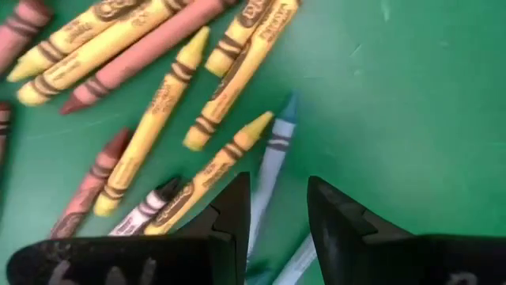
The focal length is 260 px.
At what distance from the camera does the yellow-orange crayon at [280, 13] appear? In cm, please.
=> approximately 9 centimeters
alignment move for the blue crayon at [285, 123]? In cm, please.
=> 0 centimeters right and 3 centimeters up
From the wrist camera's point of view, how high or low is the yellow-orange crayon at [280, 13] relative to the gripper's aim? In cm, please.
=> 7 centimeters up
